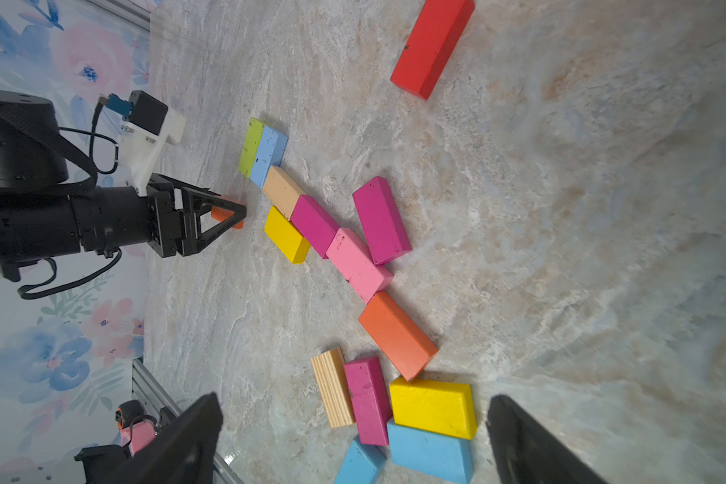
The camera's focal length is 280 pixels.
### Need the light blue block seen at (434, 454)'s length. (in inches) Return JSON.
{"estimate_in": 2.4}

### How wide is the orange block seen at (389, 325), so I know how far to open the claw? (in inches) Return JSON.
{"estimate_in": 1.3}

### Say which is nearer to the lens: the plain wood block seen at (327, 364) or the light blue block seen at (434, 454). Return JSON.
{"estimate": "light blue block"}

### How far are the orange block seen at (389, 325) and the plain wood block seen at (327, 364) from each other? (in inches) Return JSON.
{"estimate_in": 3.2}

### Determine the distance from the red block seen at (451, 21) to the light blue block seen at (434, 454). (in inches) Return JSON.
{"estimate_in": 10.8}

